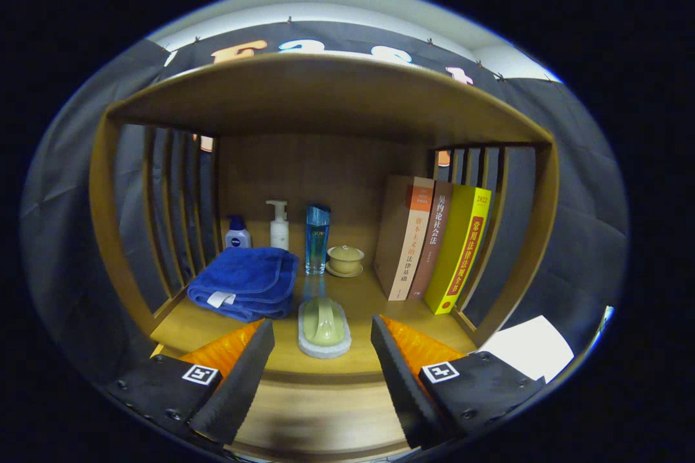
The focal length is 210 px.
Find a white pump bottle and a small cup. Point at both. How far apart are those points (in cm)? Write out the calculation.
White pump bottle: at (278, 227), depth ≈ 48.6 cm
Small cup: at (344, 254), depth ≈ 47.1 cm
Offset in the image plane ≈ 16.8 cm
Depth offset = 48.6 - 47.1 = 1.5 cm
Distance = √(offset in the image plane² + depth offset²) = √(16.8² + 1.5²) = 16.9 cm
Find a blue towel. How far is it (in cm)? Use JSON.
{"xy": [253, 272], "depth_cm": 35.4}
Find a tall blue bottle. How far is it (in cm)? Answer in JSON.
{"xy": [318, 213], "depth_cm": 44.9}
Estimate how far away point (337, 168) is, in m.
0.478
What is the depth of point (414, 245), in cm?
36.3
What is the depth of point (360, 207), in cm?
51.5
